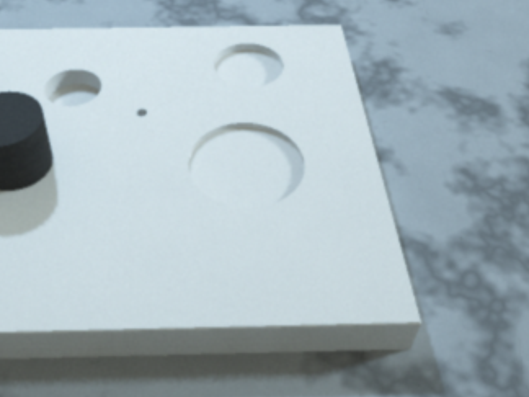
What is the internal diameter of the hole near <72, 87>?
2.8 cm

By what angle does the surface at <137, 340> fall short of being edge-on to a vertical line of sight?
0°

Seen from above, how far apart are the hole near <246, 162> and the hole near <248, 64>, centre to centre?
6.7 cm

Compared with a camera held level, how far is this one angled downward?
49°

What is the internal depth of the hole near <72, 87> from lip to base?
0.9 cm

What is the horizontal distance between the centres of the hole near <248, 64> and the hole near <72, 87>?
8.7 cm

